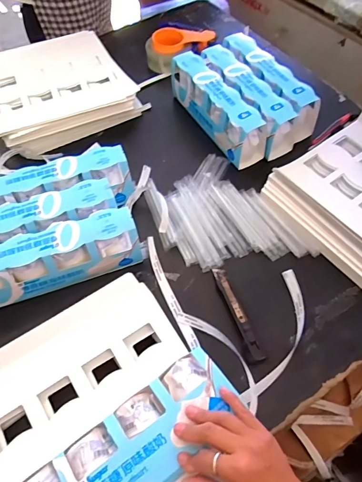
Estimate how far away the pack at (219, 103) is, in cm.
77.3
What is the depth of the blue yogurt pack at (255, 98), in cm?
77.7
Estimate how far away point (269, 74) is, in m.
0.76
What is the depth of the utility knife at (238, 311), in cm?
58.3
